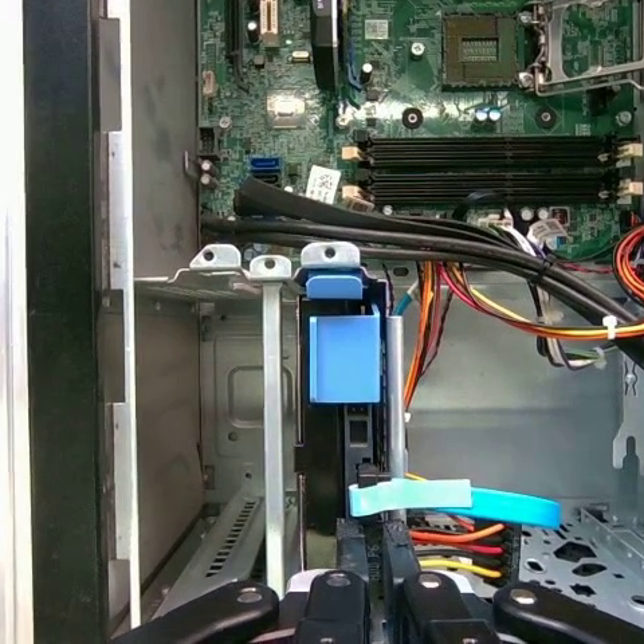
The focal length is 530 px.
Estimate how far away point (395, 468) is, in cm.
16.8
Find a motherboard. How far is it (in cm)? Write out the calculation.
Pixel: (388, 106)
Opposite edges: (200, 128), (633, 128)
Apparent size = 633 - 200 = 433 px
Actual size: about 24.2 cm
Depth = focal length * actual size / apparent size = 530 * 24.2 / 433 = 29.6 cm
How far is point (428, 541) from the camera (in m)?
0.166
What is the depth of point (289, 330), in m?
0.165
